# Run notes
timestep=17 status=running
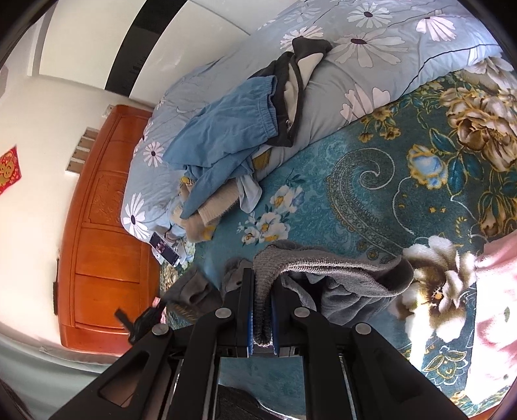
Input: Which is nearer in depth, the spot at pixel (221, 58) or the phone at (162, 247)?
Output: the phone at (162, 247)
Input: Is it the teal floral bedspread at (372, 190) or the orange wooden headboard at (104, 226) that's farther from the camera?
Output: the orange wooden headboard
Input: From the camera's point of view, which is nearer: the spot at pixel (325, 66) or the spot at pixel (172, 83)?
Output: the spot at pixel (325, 66)
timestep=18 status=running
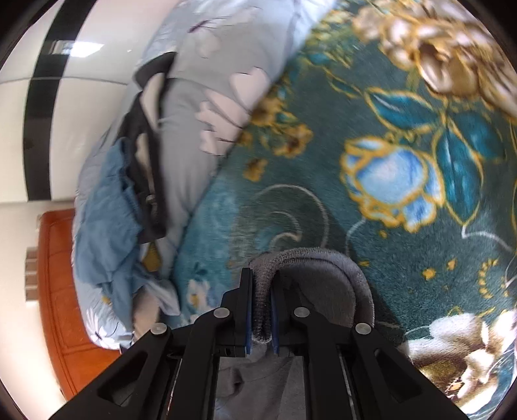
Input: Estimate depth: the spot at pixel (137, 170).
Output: approximately 0.300m
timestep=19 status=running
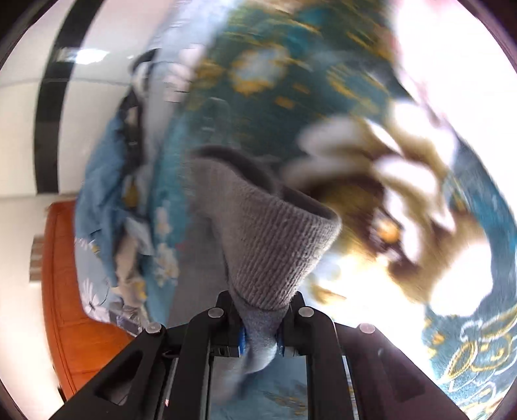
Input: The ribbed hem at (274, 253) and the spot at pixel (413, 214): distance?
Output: approximately 0.084m
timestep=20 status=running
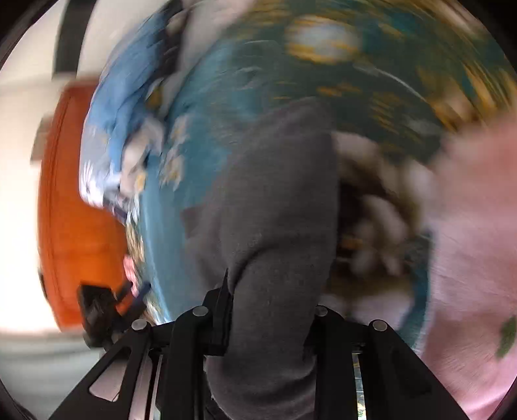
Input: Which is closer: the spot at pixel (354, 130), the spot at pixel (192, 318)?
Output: the spot at pixel (192, 318)
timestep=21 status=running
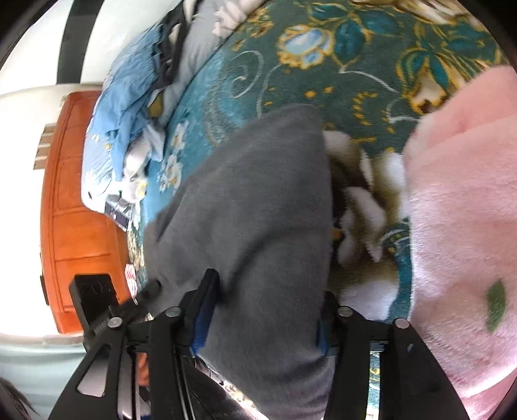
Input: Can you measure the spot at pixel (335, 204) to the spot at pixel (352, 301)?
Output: approximately 0.081m
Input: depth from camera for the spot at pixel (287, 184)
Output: approximately 0.119m
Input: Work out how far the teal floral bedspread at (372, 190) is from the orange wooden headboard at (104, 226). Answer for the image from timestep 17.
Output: approximately 1.185m
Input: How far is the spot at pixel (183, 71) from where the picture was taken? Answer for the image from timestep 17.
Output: approximately 1.259m
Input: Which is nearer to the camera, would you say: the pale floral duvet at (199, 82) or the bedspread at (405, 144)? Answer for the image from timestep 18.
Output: the bedspread
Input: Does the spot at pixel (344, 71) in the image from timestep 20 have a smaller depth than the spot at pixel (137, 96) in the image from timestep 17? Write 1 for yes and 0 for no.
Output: 1
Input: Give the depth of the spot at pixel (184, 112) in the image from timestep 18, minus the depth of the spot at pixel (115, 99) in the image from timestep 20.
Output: -0.134m
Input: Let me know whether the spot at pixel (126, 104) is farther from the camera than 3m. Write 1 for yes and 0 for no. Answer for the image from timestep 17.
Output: 0
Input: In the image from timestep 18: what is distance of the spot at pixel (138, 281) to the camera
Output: approximately 0.317m
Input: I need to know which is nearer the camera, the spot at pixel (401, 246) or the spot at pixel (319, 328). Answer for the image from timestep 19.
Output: the spot at pixel (319, 328)
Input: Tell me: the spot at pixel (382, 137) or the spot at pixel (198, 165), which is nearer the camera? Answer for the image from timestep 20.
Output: the spot at pixel (382, 137)
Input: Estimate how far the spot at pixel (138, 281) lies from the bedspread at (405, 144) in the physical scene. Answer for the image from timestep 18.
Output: approximately 0.435m
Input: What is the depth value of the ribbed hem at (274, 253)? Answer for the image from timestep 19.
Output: approximately 0.071m
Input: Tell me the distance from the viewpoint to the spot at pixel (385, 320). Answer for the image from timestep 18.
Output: approximately 0.122m
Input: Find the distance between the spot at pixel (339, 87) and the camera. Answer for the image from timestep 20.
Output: approximately 0.138m
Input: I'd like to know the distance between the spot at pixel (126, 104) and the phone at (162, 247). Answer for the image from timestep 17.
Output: approximately 1.285m
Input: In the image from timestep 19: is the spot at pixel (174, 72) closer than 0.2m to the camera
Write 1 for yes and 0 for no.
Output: 0
